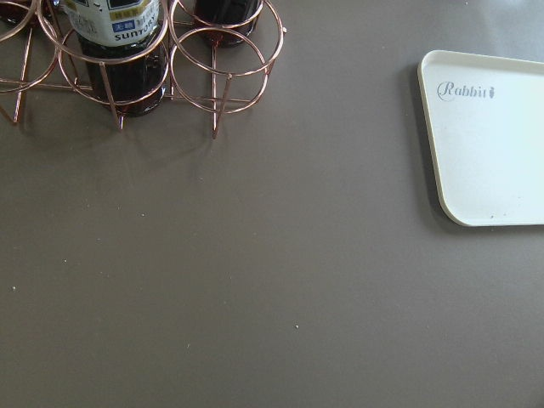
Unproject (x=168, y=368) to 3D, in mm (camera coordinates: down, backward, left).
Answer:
(136, -332, 87)

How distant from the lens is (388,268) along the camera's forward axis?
40.6 cm

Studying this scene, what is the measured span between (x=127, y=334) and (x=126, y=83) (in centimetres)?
20.6

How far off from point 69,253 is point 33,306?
0.159ft

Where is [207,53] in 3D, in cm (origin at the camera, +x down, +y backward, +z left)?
(-16.1, -41.4, 6.8)

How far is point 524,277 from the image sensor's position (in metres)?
0.445

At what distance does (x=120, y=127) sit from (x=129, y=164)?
3.7 centimetres

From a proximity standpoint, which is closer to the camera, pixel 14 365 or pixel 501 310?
pixel 14 365

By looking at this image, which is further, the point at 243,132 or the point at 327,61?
the point at 327,61

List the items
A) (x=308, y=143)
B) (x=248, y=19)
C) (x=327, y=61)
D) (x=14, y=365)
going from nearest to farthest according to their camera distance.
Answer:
(x=14, y=365) → (x=248, y=19) → (x=308, y=143) → (x=327, y=61)

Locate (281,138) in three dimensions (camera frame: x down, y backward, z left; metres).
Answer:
(-0.070, -0.411, -0.010)

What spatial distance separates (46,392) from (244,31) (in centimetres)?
36.7

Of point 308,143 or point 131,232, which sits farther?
point 308,143

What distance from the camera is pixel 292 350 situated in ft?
1.185

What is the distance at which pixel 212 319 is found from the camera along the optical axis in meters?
0.350

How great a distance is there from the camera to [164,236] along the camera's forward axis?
14.07 inches

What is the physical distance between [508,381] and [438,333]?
93 millimetres

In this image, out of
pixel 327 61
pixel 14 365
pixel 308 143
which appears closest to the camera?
pixel 14 365

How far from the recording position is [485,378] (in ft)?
1.322

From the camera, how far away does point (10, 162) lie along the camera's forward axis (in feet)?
1.115

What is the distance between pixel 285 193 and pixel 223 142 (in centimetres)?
8.0

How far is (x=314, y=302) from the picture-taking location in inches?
14.86

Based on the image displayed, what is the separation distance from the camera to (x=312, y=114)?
428mm
